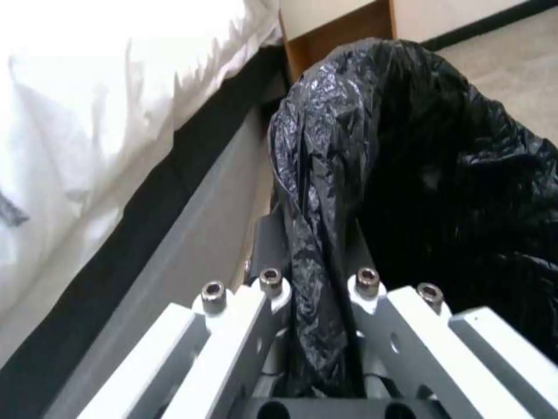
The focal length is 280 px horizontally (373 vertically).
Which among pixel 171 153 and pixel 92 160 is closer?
pixel 92 160

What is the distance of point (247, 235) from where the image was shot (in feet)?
2.619

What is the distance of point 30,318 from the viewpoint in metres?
0.317

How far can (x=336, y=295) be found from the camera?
0.101 metres

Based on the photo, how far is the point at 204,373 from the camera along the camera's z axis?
0.223 ft

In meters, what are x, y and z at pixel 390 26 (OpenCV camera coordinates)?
(0.383, -0.485, 0.985)

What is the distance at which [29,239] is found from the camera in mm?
299

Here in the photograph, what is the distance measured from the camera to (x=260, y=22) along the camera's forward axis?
905 mm

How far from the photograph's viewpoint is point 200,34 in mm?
628

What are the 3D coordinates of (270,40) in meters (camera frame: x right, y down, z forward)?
(-0.041, -0.478, 1.054)

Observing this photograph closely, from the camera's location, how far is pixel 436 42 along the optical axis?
1.218 m

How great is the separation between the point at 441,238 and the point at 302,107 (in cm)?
13.3

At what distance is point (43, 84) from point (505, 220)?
47.0 centimetres

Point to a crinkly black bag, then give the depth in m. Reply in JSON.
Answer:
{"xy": [407, 174], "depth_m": 0.178}

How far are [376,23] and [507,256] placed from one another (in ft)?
3.470

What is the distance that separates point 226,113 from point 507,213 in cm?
72.6

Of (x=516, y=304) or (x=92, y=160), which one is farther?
(x=92, y=160)

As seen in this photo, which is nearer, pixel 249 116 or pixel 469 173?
pixel 469 173
